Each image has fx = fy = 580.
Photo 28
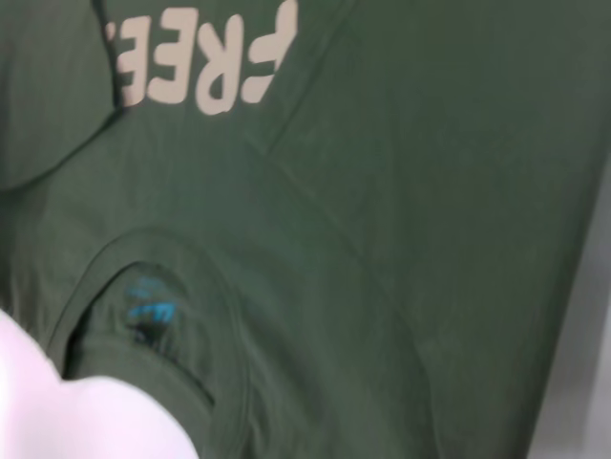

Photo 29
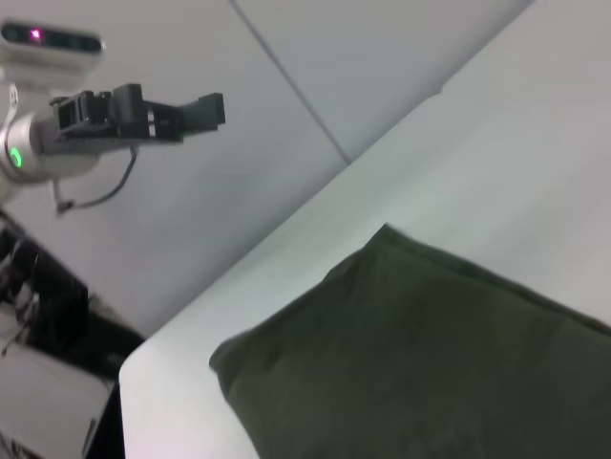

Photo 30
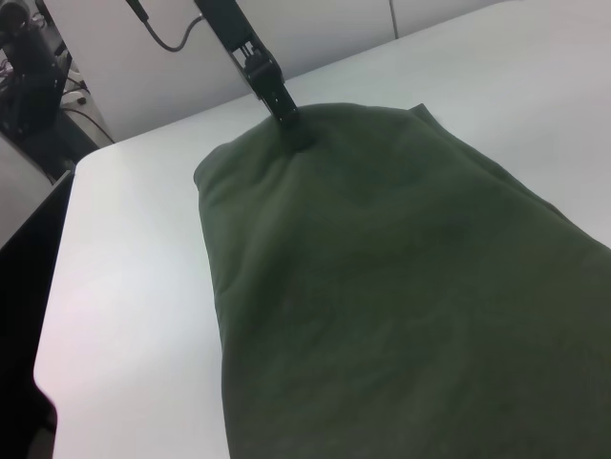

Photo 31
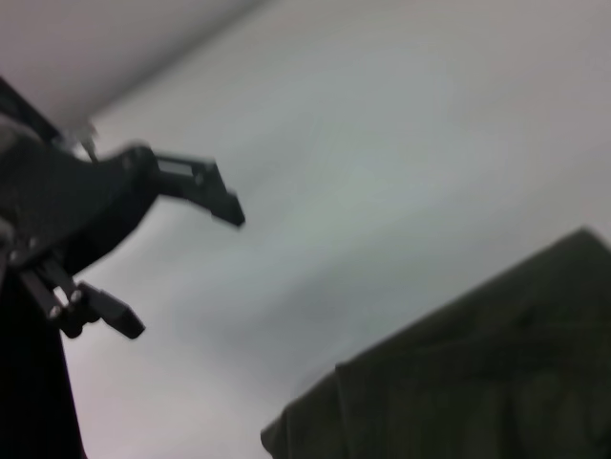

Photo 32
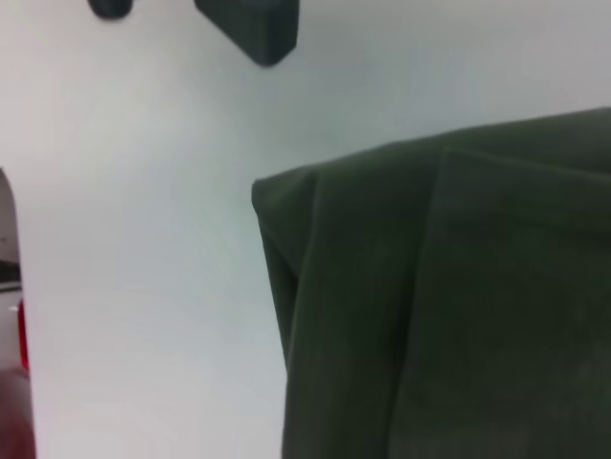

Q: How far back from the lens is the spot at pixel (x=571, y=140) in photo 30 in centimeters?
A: around 45.0 centimeters
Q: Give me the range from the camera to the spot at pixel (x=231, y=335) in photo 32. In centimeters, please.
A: around 24.6 centimeters
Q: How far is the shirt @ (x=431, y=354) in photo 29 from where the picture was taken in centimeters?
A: around 43.1 centimeters
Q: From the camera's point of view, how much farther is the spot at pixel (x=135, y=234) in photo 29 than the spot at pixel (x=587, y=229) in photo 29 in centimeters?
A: around 35.0 centimeters
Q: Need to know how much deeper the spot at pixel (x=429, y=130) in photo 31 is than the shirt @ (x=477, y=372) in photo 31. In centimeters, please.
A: around 12.8 centimeters
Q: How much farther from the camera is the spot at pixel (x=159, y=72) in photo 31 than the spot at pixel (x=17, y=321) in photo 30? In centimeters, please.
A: 11.4 centimeters
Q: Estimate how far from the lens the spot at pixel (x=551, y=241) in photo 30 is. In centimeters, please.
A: around 35.8 centimeters
